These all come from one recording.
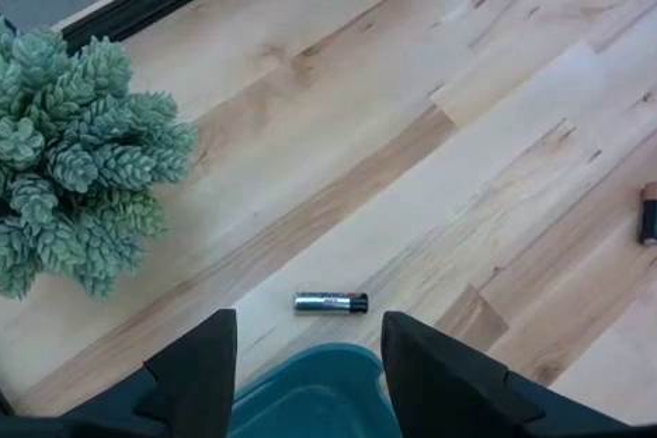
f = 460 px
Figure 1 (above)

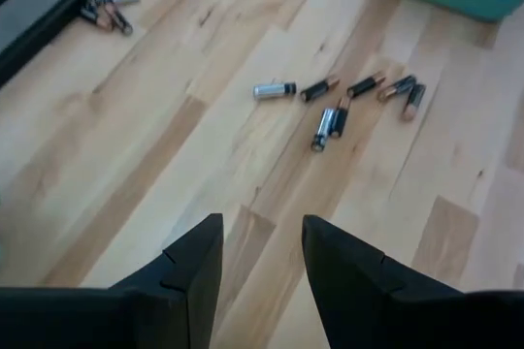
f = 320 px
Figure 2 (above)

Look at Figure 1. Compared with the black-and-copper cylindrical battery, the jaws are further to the left in the image.
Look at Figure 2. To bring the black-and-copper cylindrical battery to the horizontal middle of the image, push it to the left.
